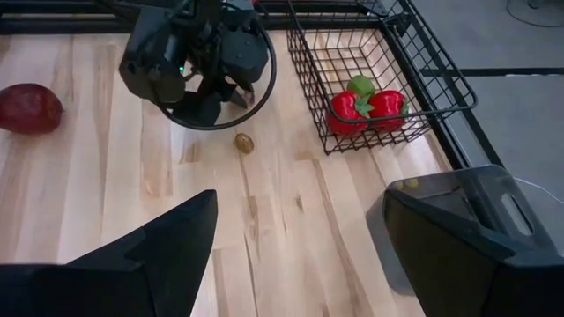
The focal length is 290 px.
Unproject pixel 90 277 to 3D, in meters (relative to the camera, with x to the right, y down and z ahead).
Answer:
(-0.030, 0.019, 0.045)

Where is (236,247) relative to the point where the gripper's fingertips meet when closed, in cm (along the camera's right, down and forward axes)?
(-6.8, 9.9, 26.2)

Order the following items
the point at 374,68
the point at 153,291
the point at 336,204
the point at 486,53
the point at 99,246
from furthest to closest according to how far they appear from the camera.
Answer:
the point at 486,53 > the point at 374,68 > the point at 336,204 > the point at 99,246 > the point at 153,291

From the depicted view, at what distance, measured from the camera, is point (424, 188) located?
15.92 inches

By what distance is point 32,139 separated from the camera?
15.70 inches

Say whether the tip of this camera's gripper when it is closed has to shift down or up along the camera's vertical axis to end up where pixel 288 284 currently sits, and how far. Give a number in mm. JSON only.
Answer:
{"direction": "down", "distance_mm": 142}

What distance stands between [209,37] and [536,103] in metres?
2.354

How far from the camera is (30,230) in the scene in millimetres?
345

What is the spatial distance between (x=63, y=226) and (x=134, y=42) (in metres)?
0.253

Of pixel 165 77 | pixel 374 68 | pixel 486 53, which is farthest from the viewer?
pixel 486 53

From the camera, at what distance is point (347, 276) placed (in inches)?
14.72

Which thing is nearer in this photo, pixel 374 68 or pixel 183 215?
pixel 183 215

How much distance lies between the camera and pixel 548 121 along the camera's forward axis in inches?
71.32

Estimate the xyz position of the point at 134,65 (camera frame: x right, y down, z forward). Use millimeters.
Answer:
(-136, -85, 266)

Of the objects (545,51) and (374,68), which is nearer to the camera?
(374,68)

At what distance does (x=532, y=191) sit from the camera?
153.1 centimetres

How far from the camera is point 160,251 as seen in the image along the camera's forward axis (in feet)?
0.215

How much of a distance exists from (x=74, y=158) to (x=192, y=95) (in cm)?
19.2

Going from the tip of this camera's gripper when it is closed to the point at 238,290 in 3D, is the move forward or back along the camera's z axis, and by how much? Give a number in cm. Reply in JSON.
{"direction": "forward", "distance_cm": 23.9}

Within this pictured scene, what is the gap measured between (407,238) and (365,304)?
0.322 meters

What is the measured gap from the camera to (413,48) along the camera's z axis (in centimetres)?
61.1

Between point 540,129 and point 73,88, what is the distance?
233.9 centimetres

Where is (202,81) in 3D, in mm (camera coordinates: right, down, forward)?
(-104, -100, 380)

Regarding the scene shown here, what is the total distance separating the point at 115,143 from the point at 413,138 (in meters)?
0.477

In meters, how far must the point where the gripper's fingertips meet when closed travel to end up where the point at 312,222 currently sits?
0.304

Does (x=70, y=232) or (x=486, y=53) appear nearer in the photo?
(x=70, y=232)

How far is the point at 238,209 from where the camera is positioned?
39.6 cm
